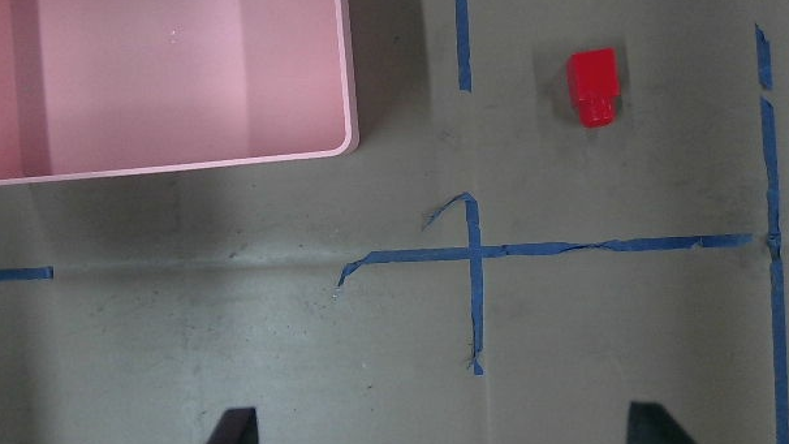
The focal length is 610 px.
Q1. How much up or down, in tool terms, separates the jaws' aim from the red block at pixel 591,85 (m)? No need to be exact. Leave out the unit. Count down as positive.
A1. -0.11

